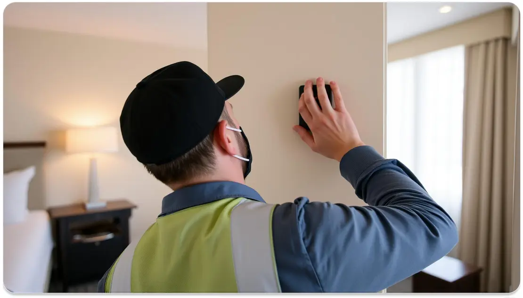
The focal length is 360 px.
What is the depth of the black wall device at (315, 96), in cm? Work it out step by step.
Opposite edges: (304, 85), (304, 128)
Real span ≈ 9.1 cm
Span in pixels = 128 - 85 = 43 px
Distance = focal length * real span / span in pixels = 360 * 9.1 / 43 = 76.2 cm
